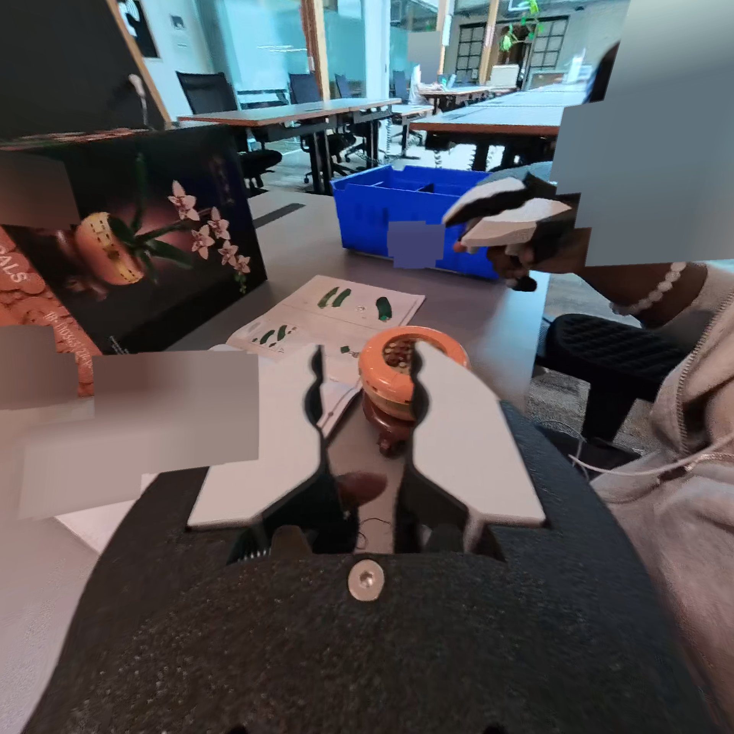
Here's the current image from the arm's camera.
Question: In this picture, how far from the camera is the point at (364, 182)? Use mm.
Answer: 556mm.

Question: What depth does the camera see the table at (457, 317) at? Use mm.
Answer: 387mm.

Question: Distance from camera to the blue bin at (397, 210): does it exceed 700mm?
Answer: No.

Question: In this picture, how far from the camera is the point at (291, 13)? Use mm.
Answer: 4419mm.

Question: Along the viewing direction, how far away is the point at (161, 212)? Use mm.
Answer: 305mm.

